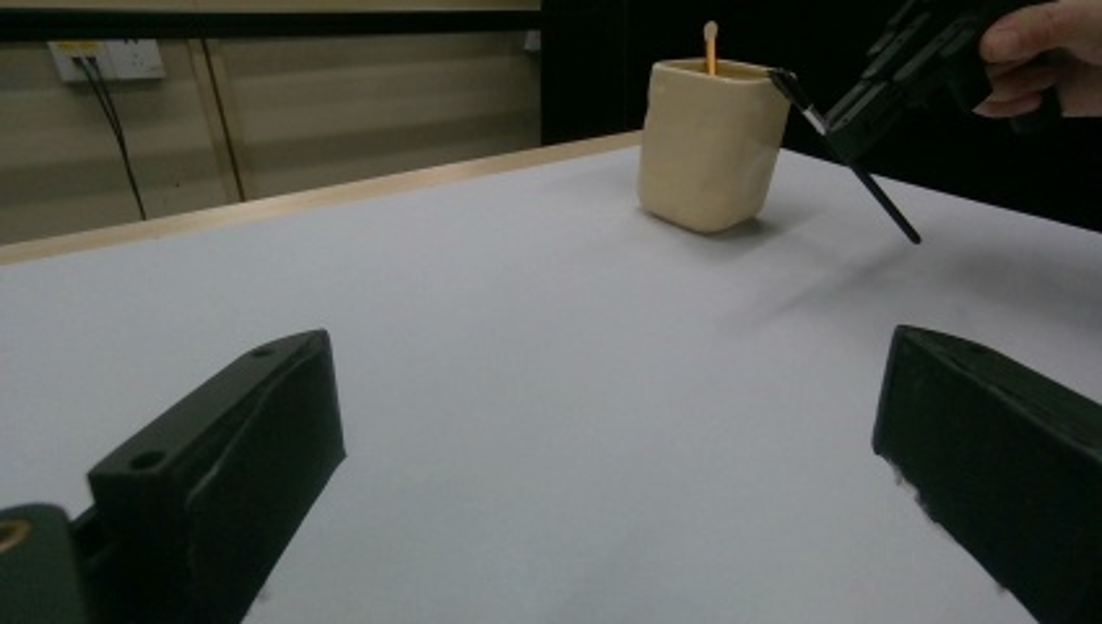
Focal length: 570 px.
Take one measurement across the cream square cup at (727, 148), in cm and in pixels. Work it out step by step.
True size ≈ 9.7 cm
Edge pixels: (642, 136), (776, 155)
Size in pixels = √((776 − 642)² + (155 − 136)²) = 135 px
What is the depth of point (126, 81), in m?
1.163
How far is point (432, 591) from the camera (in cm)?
17.5
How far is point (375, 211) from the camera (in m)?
0.429
